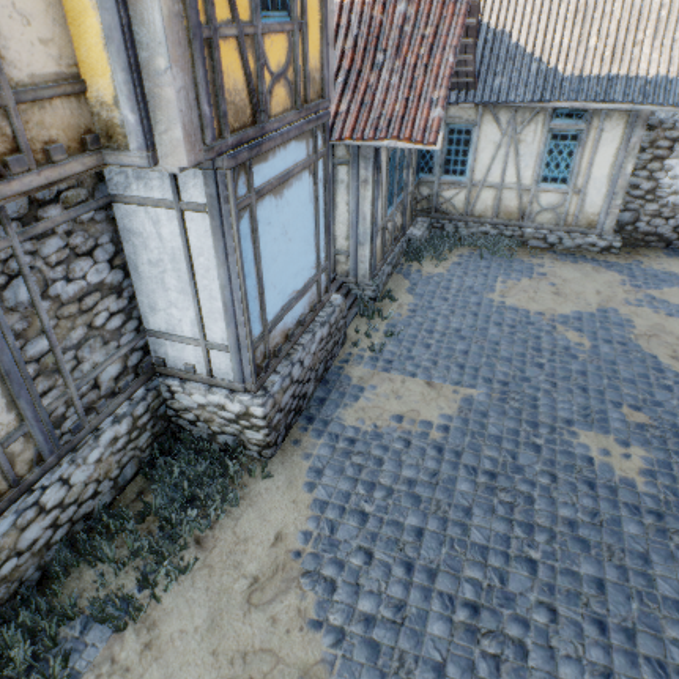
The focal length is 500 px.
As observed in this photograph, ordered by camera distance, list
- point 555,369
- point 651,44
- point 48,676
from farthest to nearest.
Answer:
point 651,44
point 555,369
point 48,676

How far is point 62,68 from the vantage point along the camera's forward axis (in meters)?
4.35

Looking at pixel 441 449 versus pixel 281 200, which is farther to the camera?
pixel 441 449

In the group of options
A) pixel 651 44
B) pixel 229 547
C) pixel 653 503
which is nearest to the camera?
pixel 229 547

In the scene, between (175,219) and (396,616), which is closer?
(396,616)

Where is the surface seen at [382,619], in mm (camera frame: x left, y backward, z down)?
(-437, -5086, 2925)

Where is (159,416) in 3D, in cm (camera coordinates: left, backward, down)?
(256, -706, 111)

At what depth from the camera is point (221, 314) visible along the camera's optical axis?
244 inches

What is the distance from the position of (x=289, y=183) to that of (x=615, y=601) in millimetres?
6191

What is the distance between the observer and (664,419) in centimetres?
777

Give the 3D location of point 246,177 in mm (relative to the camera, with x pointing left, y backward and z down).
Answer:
(1034, -5655, -1772)

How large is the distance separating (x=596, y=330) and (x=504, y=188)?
5093mm

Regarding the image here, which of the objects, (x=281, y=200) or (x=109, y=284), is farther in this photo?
(x=281, y=200)

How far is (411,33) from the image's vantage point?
30.0 ft

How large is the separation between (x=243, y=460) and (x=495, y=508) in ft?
11.2

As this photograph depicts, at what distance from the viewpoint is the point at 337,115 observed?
927 centimetres

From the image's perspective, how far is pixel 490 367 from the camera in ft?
29.3

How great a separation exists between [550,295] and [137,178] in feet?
29.3

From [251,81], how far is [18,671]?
6395 mm

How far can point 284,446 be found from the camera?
286 inches

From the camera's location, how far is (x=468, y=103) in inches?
486

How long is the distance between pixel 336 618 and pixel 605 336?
24.9ft

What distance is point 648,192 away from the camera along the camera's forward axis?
505 inches
